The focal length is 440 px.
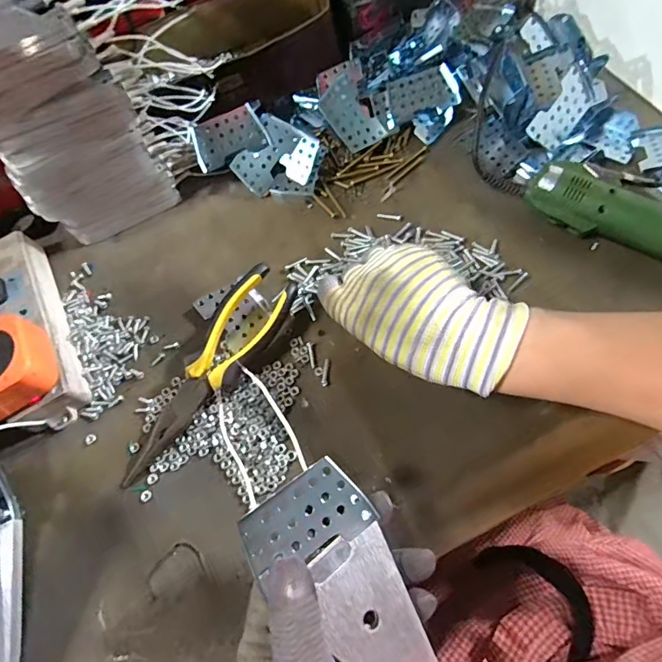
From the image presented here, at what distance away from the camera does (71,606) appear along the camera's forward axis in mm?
293

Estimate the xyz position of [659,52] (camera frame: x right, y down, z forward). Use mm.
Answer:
(318, -270, 426)

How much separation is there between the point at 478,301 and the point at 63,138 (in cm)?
34.7

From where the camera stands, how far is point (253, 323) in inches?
14.94

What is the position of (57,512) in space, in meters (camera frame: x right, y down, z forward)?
(-0.200, 0.133, 0.322)

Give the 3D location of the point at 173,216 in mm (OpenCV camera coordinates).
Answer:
(-160, -116, 448)

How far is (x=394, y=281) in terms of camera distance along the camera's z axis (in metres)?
0.281

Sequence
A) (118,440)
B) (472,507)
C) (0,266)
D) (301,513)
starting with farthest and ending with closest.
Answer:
(0,266) > (118,440) > (472,507) > (301,513)

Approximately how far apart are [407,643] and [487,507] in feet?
0.367

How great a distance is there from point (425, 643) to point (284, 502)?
0.102 metres

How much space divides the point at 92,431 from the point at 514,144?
463 mm

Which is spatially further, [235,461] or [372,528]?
[235,461]

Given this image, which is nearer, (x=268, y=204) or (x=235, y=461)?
(x=235, y=461)

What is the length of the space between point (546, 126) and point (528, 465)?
30.5cm

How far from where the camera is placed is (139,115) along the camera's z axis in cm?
39.2

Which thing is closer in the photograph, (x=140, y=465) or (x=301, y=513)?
(x=301, y=513)

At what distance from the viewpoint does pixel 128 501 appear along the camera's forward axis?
323 millimetres

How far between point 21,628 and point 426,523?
0.908 feet

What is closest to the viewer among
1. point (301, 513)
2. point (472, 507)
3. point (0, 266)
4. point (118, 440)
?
point (301, 513)

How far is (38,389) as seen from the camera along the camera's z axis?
0.314m

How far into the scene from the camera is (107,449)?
34.2cm

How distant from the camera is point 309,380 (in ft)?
1.168

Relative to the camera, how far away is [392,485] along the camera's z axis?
1.034 feet
